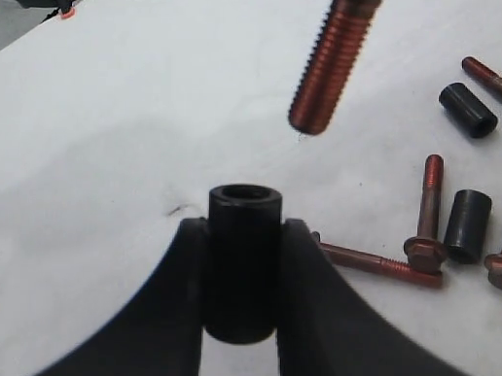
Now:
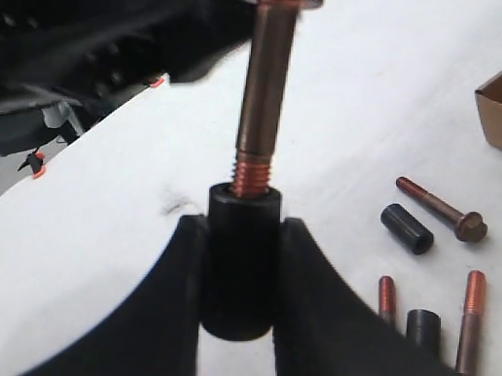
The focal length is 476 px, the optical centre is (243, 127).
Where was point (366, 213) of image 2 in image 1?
[422, 90]
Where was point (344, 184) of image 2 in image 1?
[402, 58]
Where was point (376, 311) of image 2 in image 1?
[420, 187]
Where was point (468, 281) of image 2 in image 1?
out of view
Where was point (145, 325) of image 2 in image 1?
on the gripper
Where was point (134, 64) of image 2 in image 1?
moved
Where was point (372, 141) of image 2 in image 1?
[440, 16]
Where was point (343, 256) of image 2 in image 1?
[390, 131]
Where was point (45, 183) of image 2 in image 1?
[73, 24]
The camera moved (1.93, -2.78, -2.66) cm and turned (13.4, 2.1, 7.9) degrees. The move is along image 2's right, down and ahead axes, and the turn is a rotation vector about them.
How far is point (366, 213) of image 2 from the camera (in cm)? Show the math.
In image 1: (422, 90)
Lens distortion: small
Without the rotation = (422, 90) rotated by (-13.4, -2.1, -7.9) degrees = (404, 178)
Shift in x = 404 - 366 = 38 px
Pixels from centre = 404 - 243 = 161 px
Depth = (focal length * move right - pixels from centre * move ahead) / shift = (476 * 1.93 - 161 * (-2.66)) / 38 = (918.68 - (-428.26)) / 38 = 1346.94 / 38 = 35.4 cm
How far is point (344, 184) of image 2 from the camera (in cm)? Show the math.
In image 1: (402, 58)
Lens distortion: small
Without the rotation = (402, 58) rotated by (-13.4, -2.1, -7.9) degrees = (378, 150)
Shift in x = 378 - 344 = 34 px
Pixels from centre = 378 - 243 = 135 px
Depth = (focal length * move right - pixels from centre * move ahead) / shift = (476 * 1.93 - 135 * (-2.66)) / 34 = (918.68 - (-359.1)) / 34 = 1277.78 / 34 = 37.6 cm
